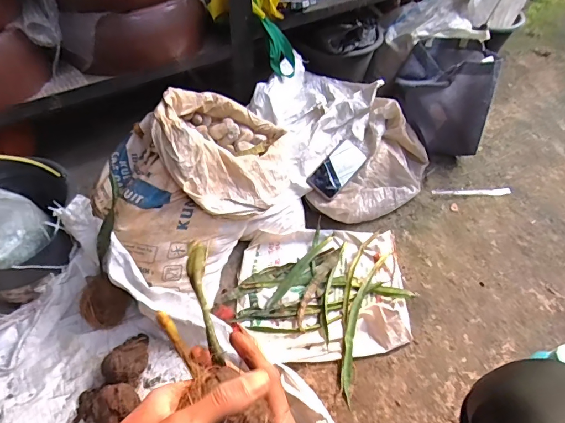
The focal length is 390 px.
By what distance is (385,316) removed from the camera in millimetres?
748

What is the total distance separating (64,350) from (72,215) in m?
0.26

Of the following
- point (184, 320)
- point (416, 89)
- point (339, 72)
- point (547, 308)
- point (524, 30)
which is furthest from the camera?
point (524, 30)

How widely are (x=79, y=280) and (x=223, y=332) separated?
0.30 m

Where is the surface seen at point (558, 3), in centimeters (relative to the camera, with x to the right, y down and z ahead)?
(101.7, -76.8, 144.6)

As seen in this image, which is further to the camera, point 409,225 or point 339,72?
point 339,72

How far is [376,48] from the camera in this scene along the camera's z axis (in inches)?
43.03

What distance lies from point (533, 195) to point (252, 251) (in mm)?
722

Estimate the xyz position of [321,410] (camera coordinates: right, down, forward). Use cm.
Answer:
(6.4, 32.5, 64.0)

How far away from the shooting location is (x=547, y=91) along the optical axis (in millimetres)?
1212

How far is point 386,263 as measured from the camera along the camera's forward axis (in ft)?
2.82

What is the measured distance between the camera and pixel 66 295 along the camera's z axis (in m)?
0.76

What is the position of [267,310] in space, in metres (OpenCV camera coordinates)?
(-0.029, 0.198, 0.783)

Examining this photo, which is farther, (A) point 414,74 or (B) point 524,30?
(B) point 524,30

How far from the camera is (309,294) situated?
2.640 feet

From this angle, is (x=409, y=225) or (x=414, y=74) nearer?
(x=409, y=225)

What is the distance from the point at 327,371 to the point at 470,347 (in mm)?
284

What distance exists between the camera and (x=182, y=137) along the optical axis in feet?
2.18

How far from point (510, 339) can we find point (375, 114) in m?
0.57

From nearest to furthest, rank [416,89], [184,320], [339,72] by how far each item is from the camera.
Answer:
[184,320], [416,89], [339,72]

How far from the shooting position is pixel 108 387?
2.129ft

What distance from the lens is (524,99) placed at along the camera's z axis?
1.19 meters

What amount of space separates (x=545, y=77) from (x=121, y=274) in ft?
4.49
